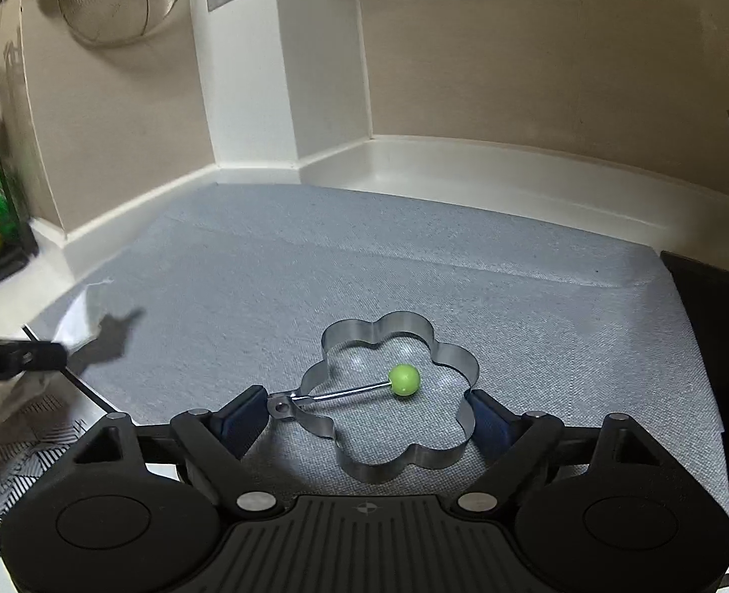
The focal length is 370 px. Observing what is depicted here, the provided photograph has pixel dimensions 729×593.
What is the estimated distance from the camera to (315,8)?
33.6 cm

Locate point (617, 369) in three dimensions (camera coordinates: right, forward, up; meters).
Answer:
(0.132, 0.162, -0.038)

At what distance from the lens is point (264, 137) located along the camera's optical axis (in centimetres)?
39.8

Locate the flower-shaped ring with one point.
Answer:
(447, 355)

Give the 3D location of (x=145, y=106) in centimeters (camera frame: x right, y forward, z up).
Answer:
(-25.8, 34.6, 22.4)

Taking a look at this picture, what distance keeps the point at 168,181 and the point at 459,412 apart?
0.43 m

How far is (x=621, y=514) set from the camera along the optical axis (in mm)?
44

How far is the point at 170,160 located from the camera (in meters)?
0.40

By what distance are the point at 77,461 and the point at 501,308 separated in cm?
22.0

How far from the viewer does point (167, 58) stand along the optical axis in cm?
34.2

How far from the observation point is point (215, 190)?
41.6 cm

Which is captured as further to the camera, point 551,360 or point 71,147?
point 71,147

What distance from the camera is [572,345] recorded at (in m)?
0.18

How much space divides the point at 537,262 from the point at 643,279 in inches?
3.31

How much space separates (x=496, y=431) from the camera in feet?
0.35

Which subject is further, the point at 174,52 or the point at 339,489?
the point at 174,52

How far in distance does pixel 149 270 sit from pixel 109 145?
0.552 ft

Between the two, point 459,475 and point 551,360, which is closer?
point 459,475
